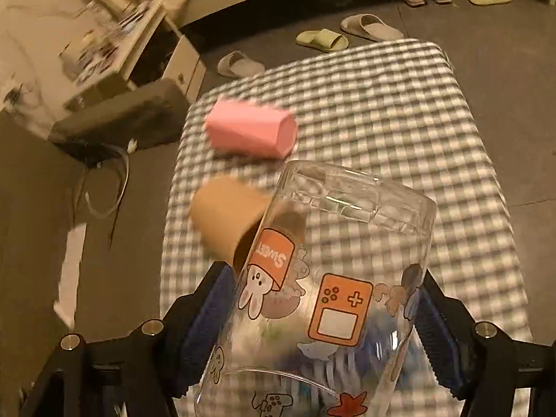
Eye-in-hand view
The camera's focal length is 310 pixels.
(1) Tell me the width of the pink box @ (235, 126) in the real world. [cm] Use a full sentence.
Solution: Width-wise, the pink box @ (235, 126) comes in at 6cm.
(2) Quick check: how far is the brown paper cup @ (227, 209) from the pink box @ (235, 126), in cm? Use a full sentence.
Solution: The pink box @ (235, 126) lies at a distance from the brown paper cup @ (227, 209) of about 12cm.
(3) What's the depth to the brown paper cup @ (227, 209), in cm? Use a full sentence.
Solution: The brown paper cup @ (227, 209) lies at roughly 26cm from the camera.
